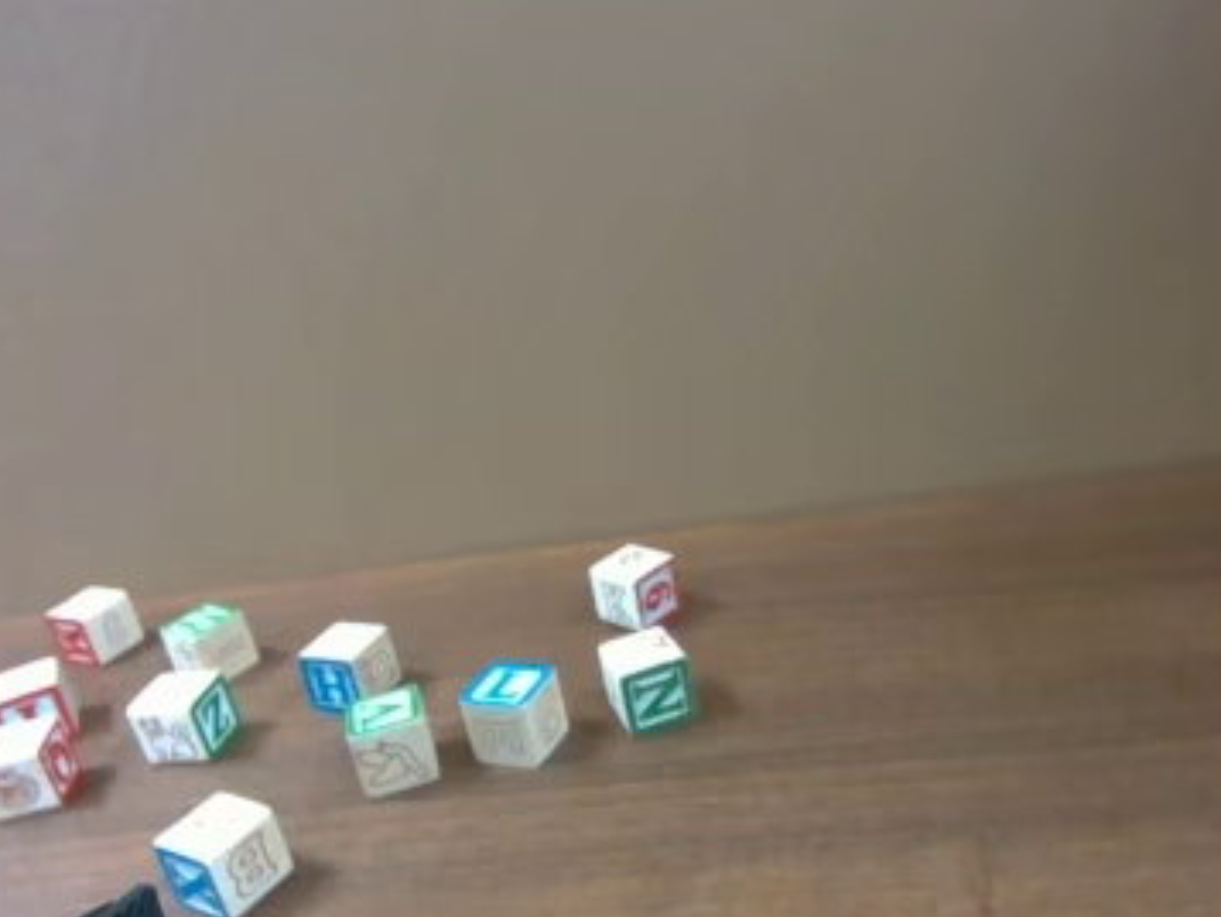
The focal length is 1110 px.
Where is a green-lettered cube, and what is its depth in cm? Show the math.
Location: (388, 723)
Opposite edges: (376, 694), (405, 789)
Apparent size = √((405 − 376)² + (789 − 694)²) = 99 px
Real size ≈ 4.0 cm
Depth = focal length × real size / apparent size = 1110 × 4.0 / 99 = 44.8 cm
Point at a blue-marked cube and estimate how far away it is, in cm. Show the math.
Location: (350, 662)
Opposite edges: (304, 687), (391, 640)
Apparent size = √((391 − 304)² + (687 − 640)²) = 99 px
Real size ≈ 4.4 cm
Depth = focal length × real size / apparent size = 1110 × 4.4 / 99 = 49.3 cm
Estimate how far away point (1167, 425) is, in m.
0.615
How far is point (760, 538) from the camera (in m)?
0.606
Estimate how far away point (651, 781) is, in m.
0.424
